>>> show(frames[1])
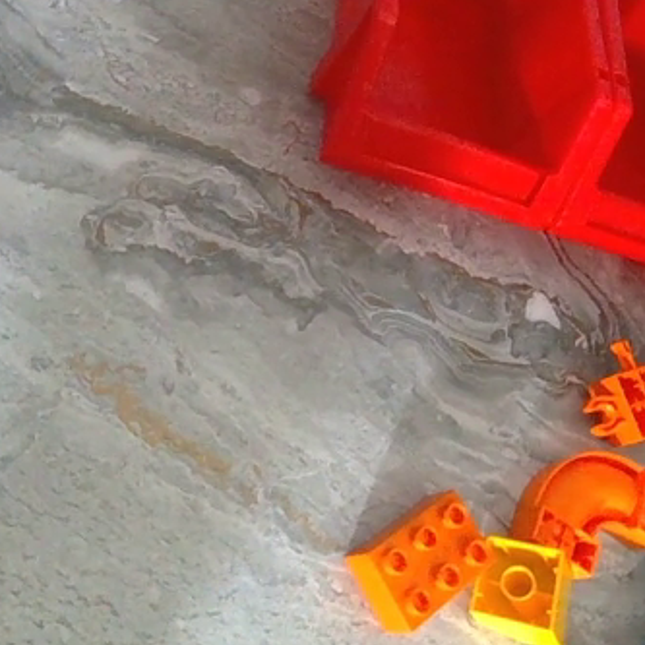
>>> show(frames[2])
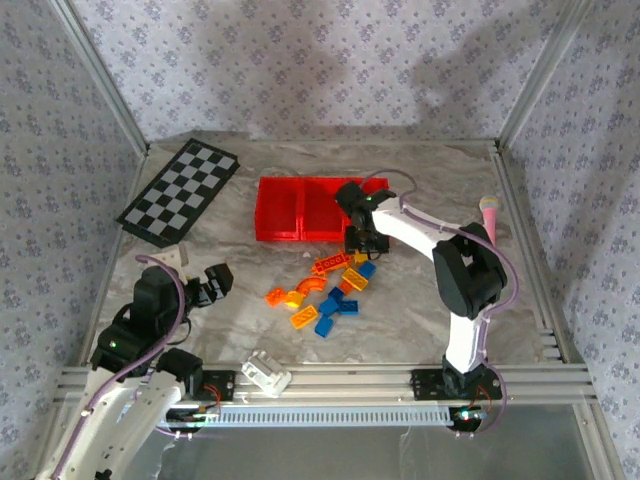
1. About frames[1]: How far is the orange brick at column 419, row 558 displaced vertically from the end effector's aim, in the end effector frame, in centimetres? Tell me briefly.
It's 15.3cm down.
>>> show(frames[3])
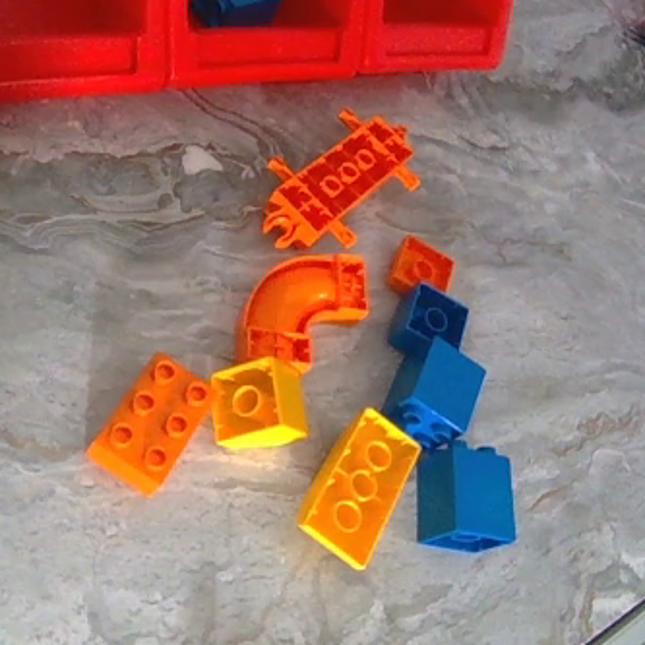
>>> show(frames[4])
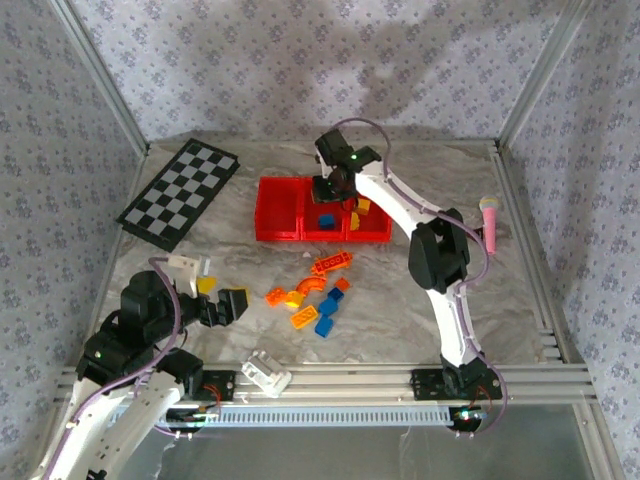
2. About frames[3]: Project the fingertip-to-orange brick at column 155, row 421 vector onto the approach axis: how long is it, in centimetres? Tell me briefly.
Looks like 17.7cm.
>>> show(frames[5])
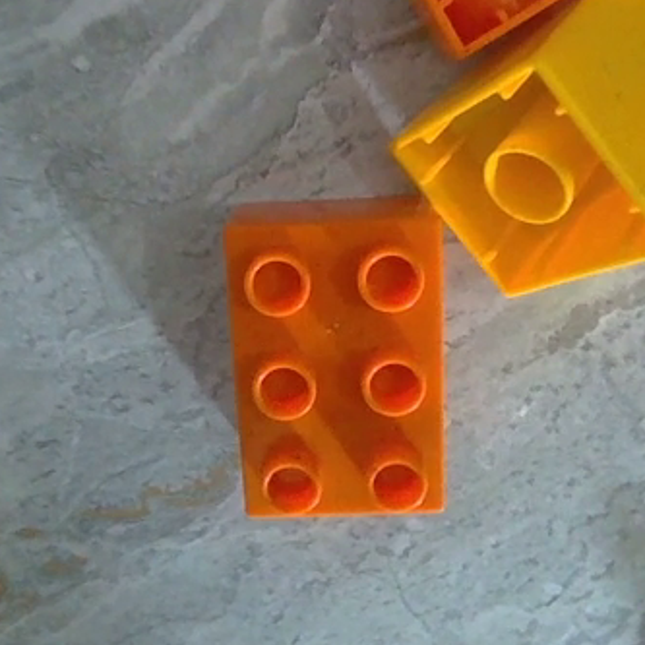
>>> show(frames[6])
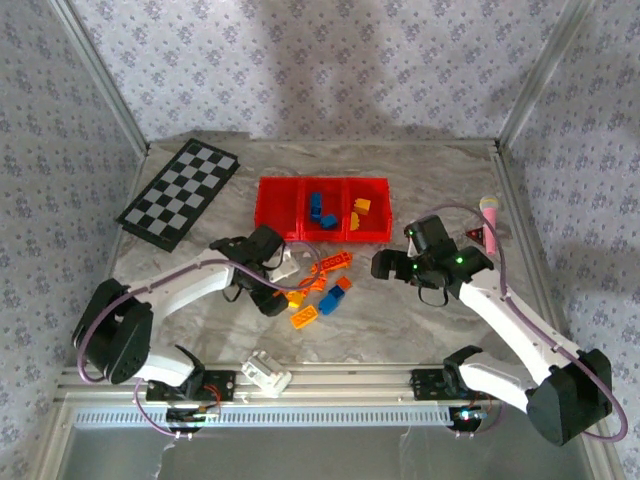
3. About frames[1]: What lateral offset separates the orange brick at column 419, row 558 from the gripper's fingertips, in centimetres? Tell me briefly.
4.0cm right or so.
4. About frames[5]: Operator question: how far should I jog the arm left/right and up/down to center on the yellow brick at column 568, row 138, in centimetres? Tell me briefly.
Translate 3.4cm right and 4.2cm up.
